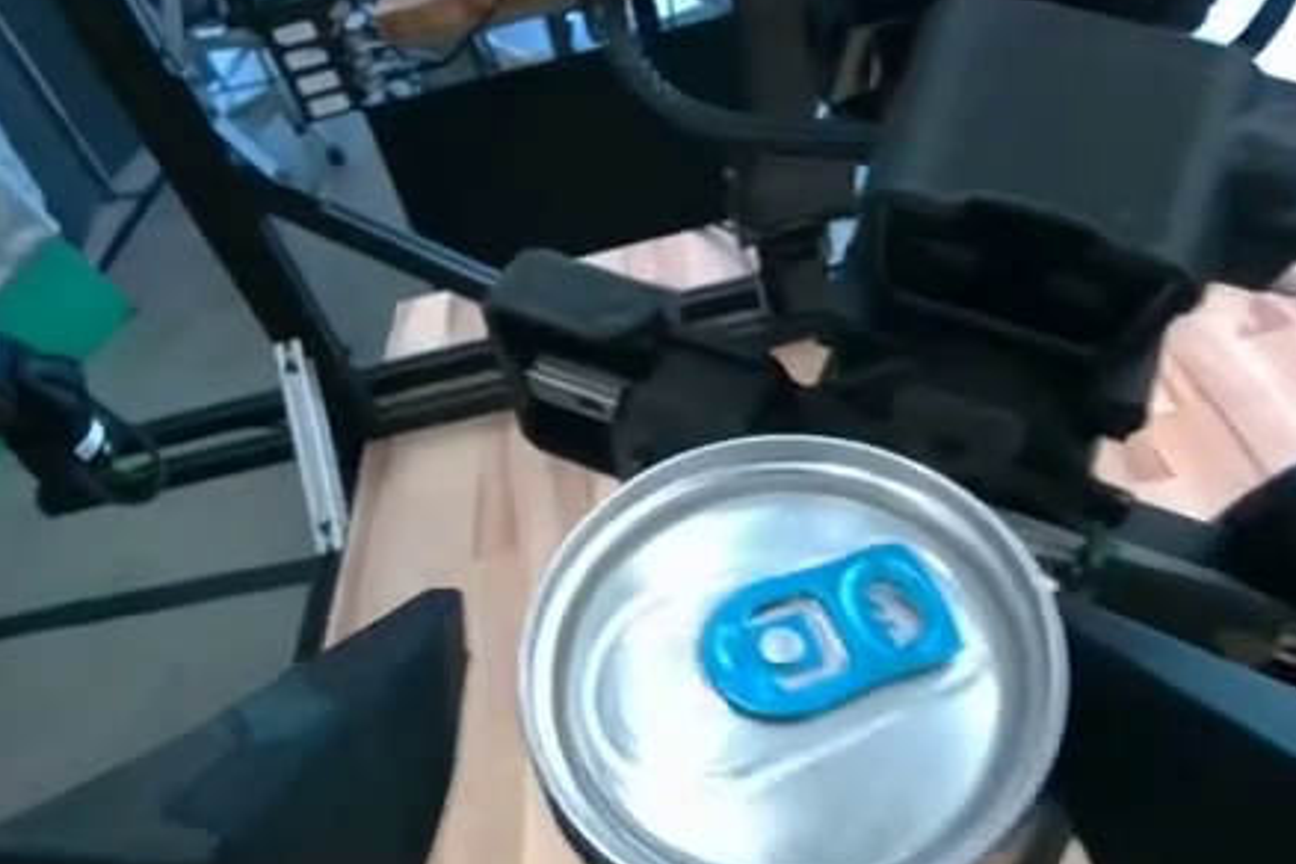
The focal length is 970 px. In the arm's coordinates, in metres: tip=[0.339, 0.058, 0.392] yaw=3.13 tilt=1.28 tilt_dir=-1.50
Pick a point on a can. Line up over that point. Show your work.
Can: at (794, 658)
Going straight down, the gripper lands at: (767, 649)
Gap right in the image: about 0.004 m
Gap up in the image: about -0.013 m
Image right, in the arm's axes = (cos(yaw), sin(yaw)) = (cos(3.13), sin(3.13)) = (-1.000, 0.012)
Image up, in the arm's axes = (-sin(yaw), cos(yaw)) = (-0.012, -1.000)
Move = gap right * image right + gap up * image up = 0.004 * (-1.000, 0.012) + (-0.013) * (-0.012, -1.000) = (-0.004, 0.013) m
Target = tip + move = (0.339, 0.058) + (-0.004, 0.013) = (0.335, 0.071) m
Length of the move = sqrt((-0.004)^2 + 0.013^2) = 0.014 m
Already lined up (within 0.02 m)? 0.014 < 0.02, so yes
